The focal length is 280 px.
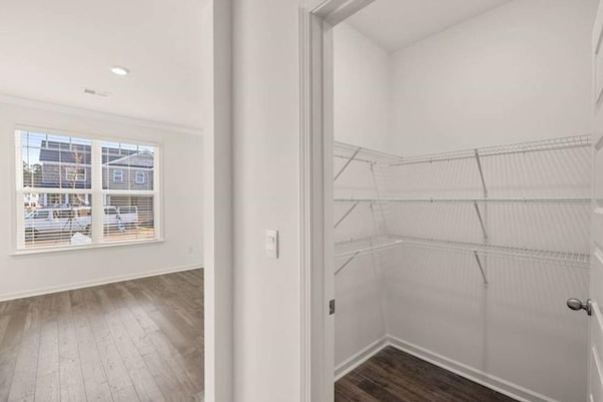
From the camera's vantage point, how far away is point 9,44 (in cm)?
234

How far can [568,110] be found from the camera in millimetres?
1736

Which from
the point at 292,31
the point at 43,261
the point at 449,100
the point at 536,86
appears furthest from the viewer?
the point at 43,261

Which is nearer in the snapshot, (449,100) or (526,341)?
(526,341)

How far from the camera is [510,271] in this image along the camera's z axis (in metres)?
1.96

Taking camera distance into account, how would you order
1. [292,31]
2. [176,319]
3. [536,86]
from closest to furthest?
[292,31] → [536,86] → [176,319]

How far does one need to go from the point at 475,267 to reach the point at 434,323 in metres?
0.60

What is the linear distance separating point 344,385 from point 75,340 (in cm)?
248

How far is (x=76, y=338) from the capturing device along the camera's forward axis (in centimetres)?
266

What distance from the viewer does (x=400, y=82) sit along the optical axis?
8.45 feet

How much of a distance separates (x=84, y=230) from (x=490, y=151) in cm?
519

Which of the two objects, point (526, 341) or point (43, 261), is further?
point (43, 261)

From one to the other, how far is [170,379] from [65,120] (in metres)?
3.93

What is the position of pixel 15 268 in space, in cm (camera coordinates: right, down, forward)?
(-373, 87, 366)

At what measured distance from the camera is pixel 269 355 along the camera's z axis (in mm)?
1229

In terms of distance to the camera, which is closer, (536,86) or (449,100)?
(536,86)

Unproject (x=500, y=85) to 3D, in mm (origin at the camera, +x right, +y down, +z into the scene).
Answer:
(1429, -829, 1997)

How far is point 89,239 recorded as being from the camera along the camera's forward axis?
13.9ft

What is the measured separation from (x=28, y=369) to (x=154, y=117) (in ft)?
11.6

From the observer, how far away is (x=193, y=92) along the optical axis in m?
3.45

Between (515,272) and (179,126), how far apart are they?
5.13 metres

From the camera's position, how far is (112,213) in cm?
450

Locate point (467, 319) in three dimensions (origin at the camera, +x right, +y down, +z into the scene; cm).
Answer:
(127, 91, 216)
